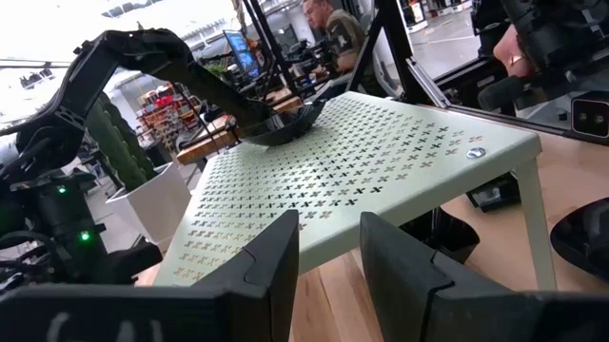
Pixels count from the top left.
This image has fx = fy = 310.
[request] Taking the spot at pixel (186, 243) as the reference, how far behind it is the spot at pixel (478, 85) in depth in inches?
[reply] 22 inches
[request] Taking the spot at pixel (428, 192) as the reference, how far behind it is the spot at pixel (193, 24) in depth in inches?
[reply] 122 inches
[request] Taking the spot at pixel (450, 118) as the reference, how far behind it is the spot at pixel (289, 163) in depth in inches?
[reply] 3 inches
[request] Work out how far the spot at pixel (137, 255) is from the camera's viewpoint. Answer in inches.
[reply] 13 inches
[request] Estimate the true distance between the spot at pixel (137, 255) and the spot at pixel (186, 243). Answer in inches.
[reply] 6 inches
